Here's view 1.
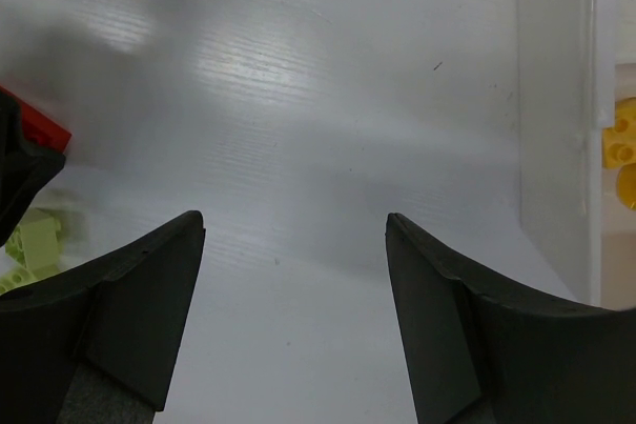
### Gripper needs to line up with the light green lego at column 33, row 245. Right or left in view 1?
Left.

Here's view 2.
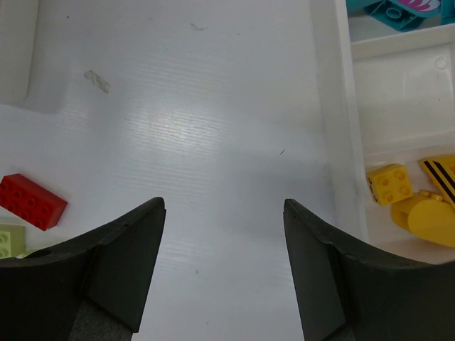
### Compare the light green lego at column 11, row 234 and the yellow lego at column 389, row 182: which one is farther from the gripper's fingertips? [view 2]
The light green lego.

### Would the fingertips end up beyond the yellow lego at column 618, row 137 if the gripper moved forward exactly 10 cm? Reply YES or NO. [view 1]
YES.

